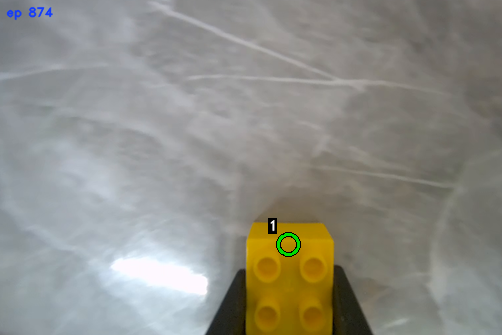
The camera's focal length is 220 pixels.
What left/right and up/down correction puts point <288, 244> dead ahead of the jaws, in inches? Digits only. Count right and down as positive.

(0.2, -1.0)

